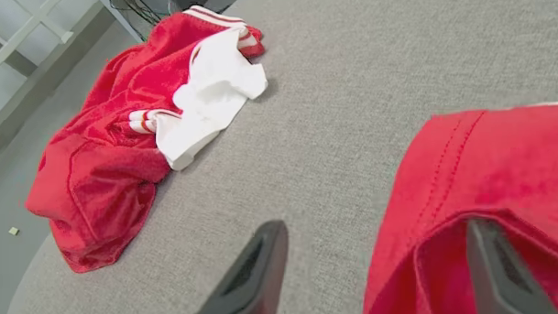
Query: How far back from the lens is pixel (347, 42)?
1: 0.314 m
2: 0.658 m
3: 0.150 m
Result: 1: 0.314 m
Query: Tell me the distance from the viewpoint to pixel (427, 258).
1: 0.223 m
2: 0.451 m
3: 0.110 m
Result: 3: 0.110 m
Query: Say how far pixel (257, 60) is from pixel (427, 258).
1: 0.604 m
2: 0.303 m
Result: 2: 0.303 m
Query: How much is the distance from pixel (347, 42) to pixel (83, 27)?
1: 4.643 m
2: 1.205 m
3: 2.365 m
Result: 3: 2.365 m
Query: what is distance of pixel (83, 27) to the camera
1: 1.587 m
2: 2.414 m
3: 3.672 m
4: 5.585 m
Result: 2: 2.414 m
Query: Is pixel (257, 60) in excess of 0.2 m from the lens?
1: Yes
2: No
Result: 1: Yes
